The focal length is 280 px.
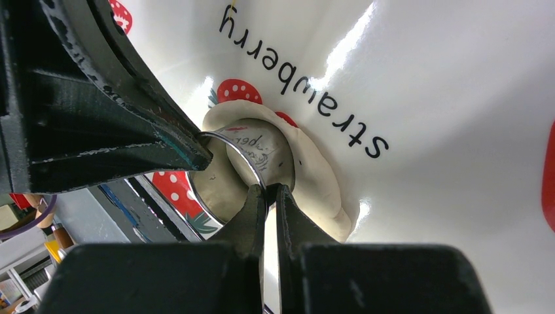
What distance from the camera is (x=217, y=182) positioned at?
174 mm

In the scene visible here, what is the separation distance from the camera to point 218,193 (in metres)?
0.17

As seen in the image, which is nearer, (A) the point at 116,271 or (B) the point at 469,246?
(A) the point at 116,271

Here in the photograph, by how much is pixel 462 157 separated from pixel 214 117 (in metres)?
0.13

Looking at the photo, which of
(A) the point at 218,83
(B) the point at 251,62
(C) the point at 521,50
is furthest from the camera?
(A) the point at 218,83

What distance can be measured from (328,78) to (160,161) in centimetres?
9.0

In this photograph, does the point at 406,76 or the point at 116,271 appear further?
the point at 406,76

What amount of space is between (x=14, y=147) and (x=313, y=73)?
0.373 ft

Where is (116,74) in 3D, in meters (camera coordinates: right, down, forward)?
(-0.052, -0.027, 0.092)

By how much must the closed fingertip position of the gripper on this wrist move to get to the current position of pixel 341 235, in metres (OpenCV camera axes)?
(0.036, 0.024, 0.000)

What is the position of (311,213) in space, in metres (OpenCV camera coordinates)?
(0.019, 0.030, 0.152)

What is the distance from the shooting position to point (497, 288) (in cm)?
12.0

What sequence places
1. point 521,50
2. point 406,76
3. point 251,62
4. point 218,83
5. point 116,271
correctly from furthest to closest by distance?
point 218,83 > point 251,62 > point 406,76 > point 521,50 > point 116,271

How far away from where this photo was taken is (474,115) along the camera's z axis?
0.10 meters

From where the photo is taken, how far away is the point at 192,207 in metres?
0.23

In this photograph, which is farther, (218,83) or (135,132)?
(218,83)

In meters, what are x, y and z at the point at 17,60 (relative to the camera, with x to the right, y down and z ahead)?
(-0.066, -0.025, 0.072)

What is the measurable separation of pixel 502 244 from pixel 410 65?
8.1 centimetres

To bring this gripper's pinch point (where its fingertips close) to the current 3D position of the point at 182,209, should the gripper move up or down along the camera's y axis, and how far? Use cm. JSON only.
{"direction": "down", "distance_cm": 2.6}

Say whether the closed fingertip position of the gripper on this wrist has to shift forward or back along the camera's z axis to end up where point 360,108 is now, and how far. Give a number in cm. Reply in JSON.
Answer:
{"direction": "back", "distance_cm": 2.6}

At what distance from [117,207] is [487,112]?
397 mm

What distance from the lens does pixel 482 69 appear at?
9.3 centimetres

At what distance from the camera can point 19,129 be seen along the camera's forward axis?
84 millimetres

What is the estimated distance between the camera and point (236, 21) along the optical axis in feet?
0.47

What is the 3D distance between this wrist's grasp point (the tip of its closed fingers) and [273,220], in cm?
5.4

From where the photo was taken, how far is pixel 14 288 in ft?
9.09

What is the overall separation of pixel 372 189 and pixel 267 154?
54mm
